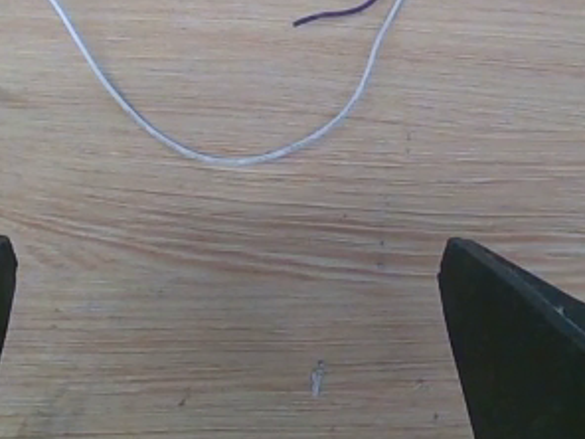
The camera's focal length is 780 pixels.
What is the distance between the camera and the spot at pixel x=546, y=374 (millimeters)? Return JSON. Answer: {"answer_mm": 106}
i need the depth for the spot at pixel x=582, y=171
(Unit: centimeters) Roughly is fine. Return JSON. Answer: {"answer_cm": 25}
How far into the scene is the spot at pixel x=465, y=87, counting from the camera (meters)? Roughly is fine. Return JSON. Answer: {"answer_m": 0.27}
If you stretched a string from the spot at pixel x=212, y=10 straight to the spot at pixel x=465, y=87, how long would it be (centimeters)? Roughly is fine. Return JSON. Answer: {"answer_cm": 9}
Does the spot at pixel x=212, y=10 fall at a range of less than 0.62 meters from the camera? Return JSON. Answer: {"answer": true}
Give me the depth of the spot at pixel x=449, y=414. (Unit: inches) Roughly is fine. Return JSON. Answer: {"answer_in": 8}
